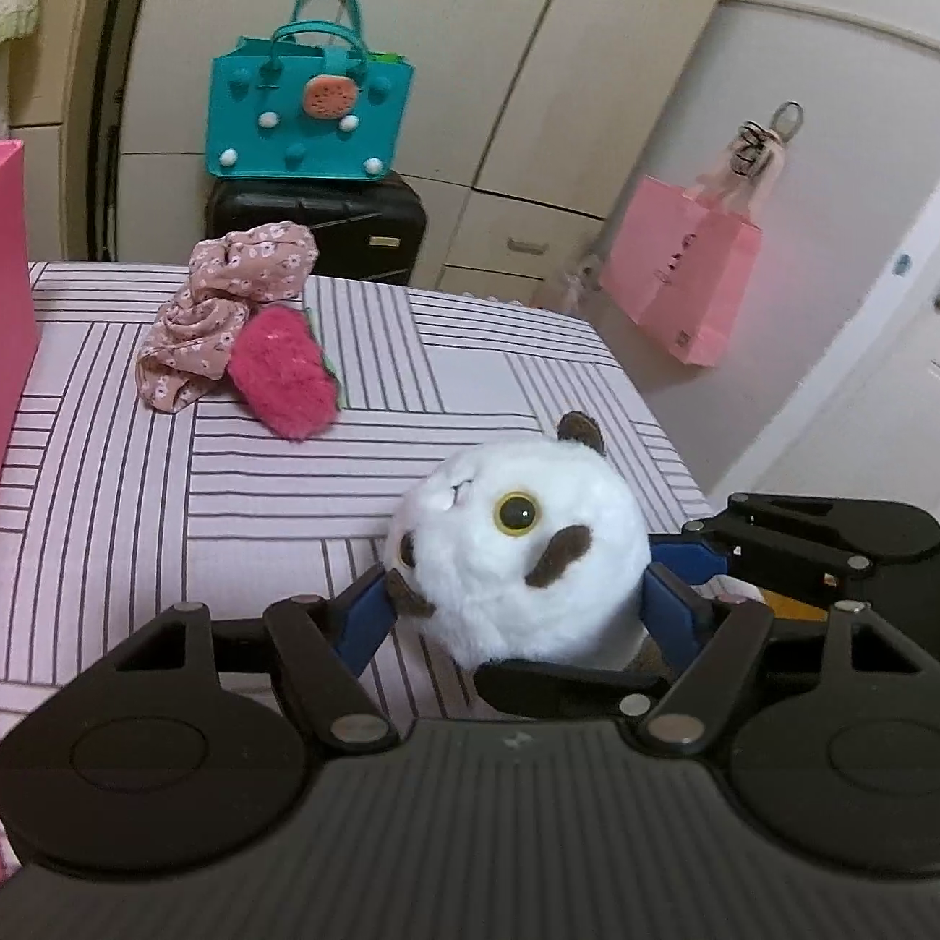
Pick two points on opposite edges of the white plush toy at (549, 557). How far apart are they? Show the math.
Physical size: about 6.8 cm
Edges: (401, 611), (646, 523)
Apparent size = sqrt((646 - 401)^2 + (611 - 523)^2) = 260 px
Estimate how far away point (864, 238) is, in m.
0.62
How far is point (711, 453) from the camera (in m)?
0.90
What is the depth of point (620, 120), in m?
0.97
